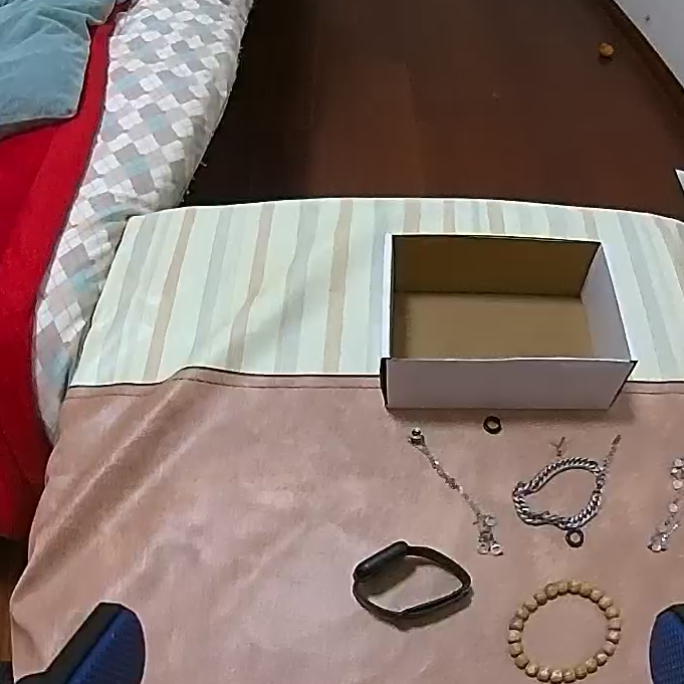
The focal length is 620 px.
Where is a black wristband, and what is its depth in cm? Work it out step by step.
Location: (386, 559)
Opposite edges: (354, 593), (461, 566)
Span in the image = √((461 − 354)² + (593 − 566)²) = 110 px
True span ≈ 7.5 cm
Depth = focal length × true span / span in the image = 620 × 7.5 / 110 = 42.3 cm
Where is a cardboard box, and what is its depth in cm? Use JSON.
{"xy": [491, 323], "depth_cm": 51.2}
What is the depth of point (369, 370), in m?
0.493
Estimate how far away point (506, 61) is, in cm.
150.4
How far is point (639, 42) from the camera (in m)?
1.522
